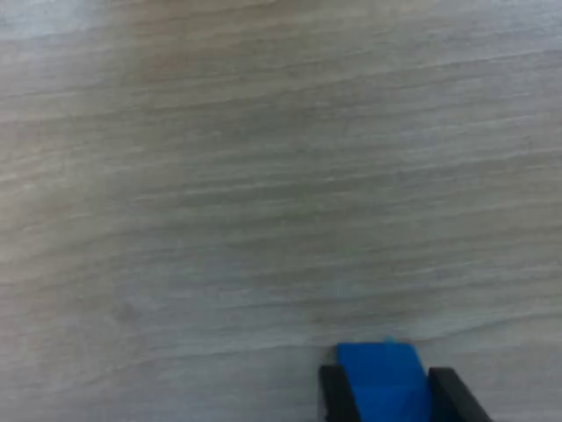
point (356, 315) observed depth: 0.177 metres.
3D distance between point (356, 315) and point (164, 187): 0.075 metres.
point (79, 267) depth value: 0.173 metres.
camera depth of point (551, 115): 0.161 metres.
